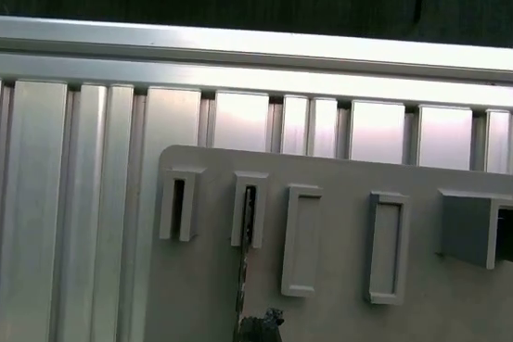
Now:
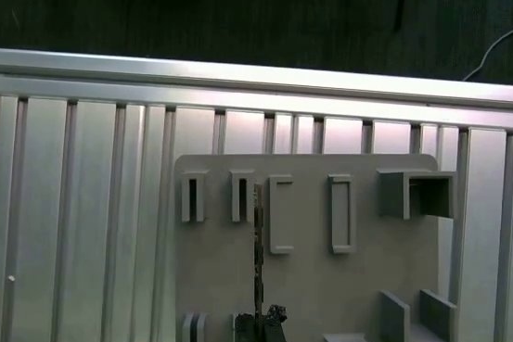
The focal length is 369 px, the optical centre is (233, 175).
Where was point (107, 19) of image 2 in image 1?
[103, 11]
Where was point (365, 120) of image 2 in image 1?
[408, 104]
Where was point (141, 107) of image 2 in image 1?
[101, 89]
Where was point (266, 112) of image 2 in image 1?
[272, 94]
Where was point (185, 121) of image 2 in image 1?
[161, 107]
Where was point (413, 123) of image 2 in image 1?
[475, 109]
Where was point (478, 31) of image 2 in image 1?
[504, 22]
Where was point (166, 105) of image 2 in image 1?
[135, 85]
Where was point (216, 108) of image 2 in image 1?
[203, 90]
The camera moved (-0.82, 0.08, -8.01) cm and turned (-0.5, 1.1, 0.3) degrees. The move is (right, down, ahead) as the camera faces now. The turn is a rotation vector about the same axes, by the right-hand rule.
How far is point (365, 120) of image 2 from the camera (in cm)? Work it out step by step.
Same point in image 1: (408, 104)
Lens distortion: small
Corrected for the turn = (408, 104) rotated by (0.5, -1.1, -0.3) degrees = (399, 100)
Shift in x = 399 - 365 = 34 px
Pixels from centre = 399 - 233 = 166 px
Depth = (focal length * move right - pixels from centre * move ahead) / shift = (369 * (-0.82) - 166 * (-8.01)) / 34 = (-302.58 - (-1329.66)) / 34 = 1027.08 / 34 = 30.2 cm
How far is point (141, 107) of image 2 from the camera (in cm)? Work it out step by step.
Same point in image 1: (101, 89)
Lens distortion: small
Corrected for the turn = (101, 89) rotated by (0.5, -1.1, -0.3) degrees = (92, 86)
Shift in x = 92 - 141 = -49 px
Pixels from centre = 92 - 233 = -141 px
Depth = (focal length * move right - pixels from centre * move ahead) / shift = (369 * (-0.82) - (-141) * (-8.01)) / (-49) = (-302.58 - 1129.41) / (-49) = -1431.99 / (-49) = 29.2 cm
